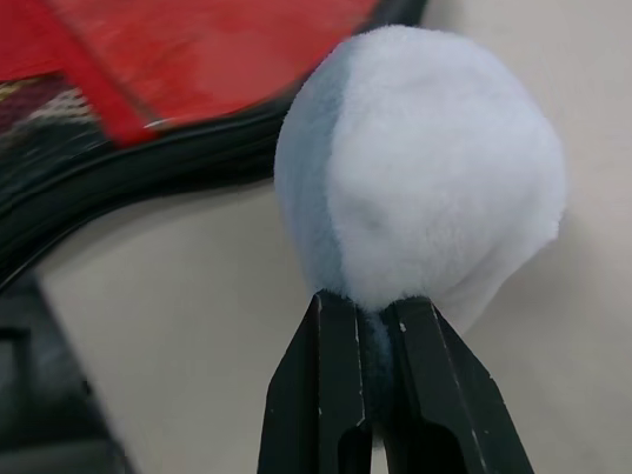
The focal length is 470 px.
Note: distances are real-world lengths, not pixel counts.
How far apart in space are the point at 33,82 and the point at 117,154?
50mm

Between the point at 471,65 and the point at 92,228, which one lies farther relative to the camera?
the point at 92,228

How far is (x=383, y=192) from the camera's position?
0.077 m

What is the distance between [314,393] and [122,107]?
144mm

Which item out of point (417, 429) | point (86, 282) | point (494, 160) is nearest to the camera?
point (417, 429)

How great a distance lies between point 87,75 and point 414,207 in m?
0.154

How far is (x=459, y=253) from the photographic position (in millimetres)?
82

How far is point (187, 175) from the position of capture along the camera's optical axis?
170 mm

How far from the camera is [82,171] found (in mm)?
161

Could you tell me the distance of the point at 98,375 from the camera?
5.76 inches

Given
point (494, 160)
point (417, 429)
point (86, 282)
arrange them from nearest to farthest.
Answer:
point (417, 429) < point (494, 160) < point (86, 282)

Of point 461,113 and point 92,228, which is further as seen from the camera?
point 92,228

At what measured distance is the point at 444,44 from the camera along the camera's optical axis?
0.309 ft

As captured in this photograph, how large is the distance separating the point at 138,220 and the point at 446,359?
0.133m

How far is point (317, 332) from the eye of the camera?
0.238 ft

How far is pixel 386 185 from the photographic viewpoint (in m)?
0.077

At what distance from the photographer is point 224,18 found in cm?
19.0

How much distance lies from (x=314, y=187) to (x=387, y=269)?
1.9 cm

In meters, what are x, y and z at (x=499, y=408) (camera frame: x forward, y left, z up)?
(0.064, -0.026, -0.024)

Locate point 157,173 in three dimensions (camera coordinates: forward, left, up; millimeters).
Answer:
(166, 57, 23)

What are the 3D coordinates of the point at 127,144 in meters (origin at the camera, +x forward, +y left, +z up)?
(0.163, 0.066, 0.033)

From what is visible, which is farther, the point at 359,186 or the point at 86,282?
the point at 86,282

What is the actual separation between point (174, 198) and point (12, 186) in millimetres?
54
